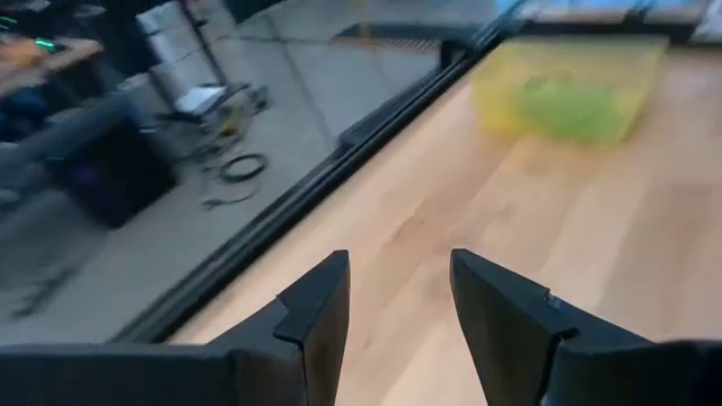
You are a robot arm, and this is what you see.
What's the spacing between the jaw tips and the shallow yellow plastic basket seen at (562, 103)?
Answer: roughly 15.1 inches
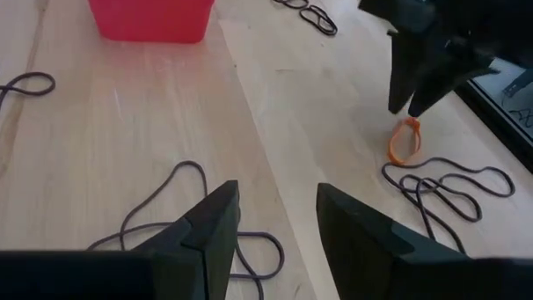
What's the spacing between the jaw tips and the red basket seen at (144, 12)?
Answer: roughly 10.0 inches
